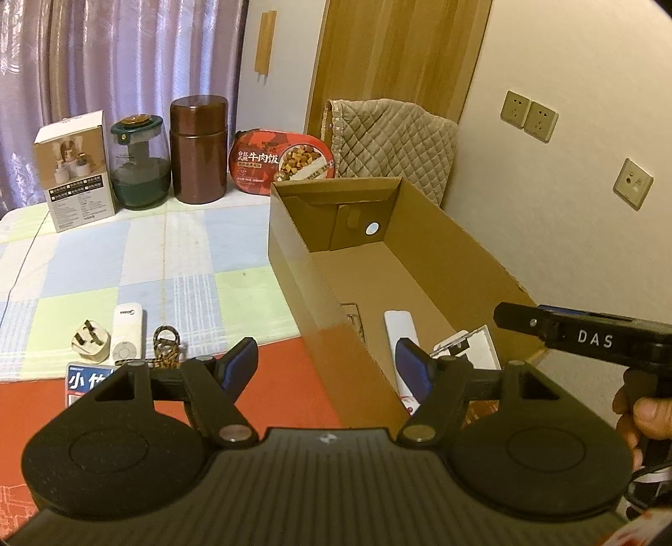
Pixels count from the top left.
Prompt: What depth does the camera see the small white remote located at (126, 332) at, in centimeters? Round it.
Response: Somewhere near 31 cm.

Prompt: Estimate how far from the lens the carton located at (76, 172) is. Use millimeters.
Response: Somewhere near 388 mm.

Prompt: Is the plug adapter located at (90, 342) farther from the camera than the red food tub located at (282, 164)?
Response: no

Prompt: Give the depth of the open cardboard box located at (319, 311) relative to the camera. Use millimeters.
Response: Its depth is about 295 mm.

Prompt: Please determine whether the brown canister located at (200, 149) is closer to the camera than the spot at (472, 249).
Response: no

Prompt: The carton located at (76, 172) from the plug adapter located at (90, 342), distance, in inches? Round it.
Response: Looks like 12 in.

